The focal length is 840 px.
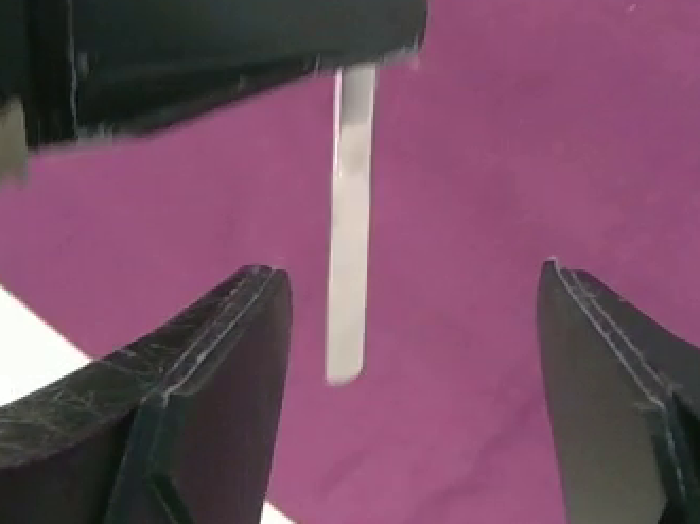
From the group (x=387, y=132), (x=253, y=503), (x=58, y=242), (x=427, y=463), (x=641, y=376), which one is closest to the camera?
(x=641, y=376)

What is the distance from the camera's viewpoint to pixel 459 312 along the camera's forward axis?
366 millimetres

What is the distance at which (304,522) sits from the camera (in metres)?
0.416

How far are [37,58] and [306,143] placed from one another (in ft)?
0.888

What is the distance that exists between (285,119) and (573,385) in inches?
10.70

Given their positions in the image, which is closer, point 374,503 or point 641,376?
point 641,376

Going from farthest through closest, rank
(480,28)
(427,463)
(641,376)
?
1. (427,463)
2. (480,28)
3. (641,376)

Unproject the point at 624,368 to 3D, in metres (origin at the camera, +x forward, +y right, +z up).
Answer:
(0.093, 0.031, -0.012)

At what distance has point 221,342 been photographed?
0.107 meters

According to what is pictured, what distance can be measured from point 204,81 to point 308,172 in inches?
9.67

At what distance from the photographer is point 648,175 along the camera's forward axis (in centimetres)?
32.7

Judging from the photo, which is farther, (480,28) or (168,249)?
(168,249)

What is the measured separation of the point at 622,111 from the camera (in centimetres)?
32.4

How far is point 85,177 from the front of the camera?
41.0 cm

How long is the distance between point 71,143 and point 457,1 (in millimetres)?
257

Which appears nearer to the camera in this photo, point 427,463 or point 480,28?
point 480,28

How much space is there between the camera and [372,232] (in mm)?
370

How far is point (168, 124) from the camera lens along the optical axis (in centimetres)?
12.0

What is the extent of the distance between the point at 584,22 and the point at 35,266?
29.1 cm

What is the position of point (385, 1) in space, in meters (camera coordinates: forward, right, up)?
(0.148, 0.006, 0.047)

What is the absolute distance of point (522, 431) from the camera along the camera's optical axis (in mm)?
369

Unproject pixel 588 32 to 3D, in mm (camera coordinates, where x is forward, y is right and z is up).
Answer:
(322, 96, 92)

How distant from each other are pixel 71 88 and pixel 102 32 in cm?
1.3
